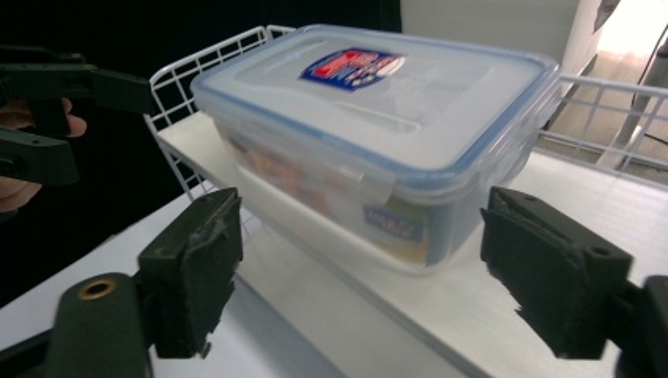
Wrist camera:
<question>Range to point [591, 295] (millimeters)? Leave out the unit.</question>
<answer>64</answer>
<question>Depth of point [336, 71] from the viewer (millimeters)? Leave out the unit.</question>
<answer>202</answer>
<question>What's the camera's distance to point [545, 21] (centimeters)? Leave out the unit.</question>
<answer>125.2</answer>
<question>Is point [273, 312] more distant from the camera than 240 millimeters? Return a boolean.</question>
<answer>true</answer>
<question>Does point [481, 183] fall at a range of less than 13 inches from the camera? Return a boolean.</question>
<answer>true</answer>
